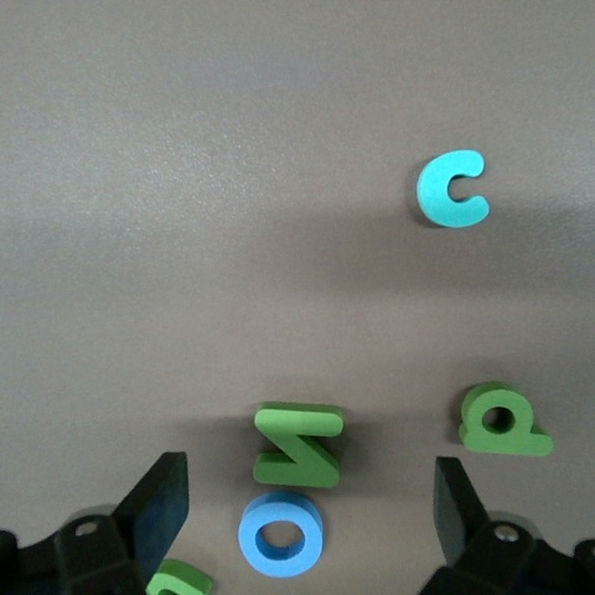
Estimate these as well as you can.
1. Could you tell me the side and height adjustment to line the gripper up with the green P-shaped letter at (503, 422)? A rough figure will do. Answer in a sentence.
Translate 7 cm to the right and 2 cm up.
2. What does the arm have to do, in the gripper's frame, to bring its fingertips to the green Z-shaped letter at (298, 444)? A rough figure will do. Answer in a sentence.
That's 1 cm to the left, 1 cm up and 1 cm forward.
